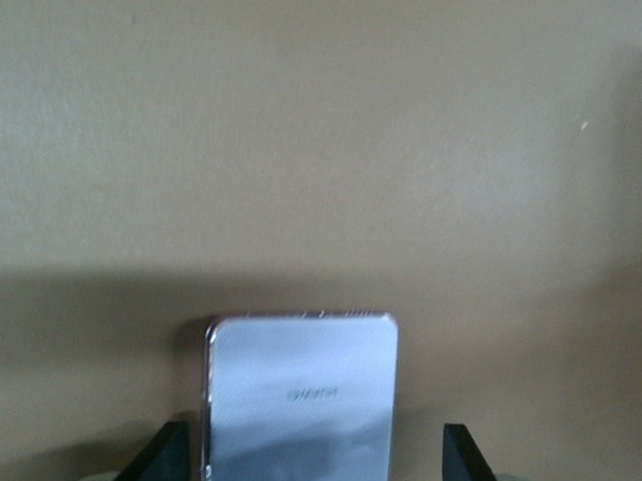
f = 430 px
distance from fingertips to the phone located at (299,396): 0.026 m
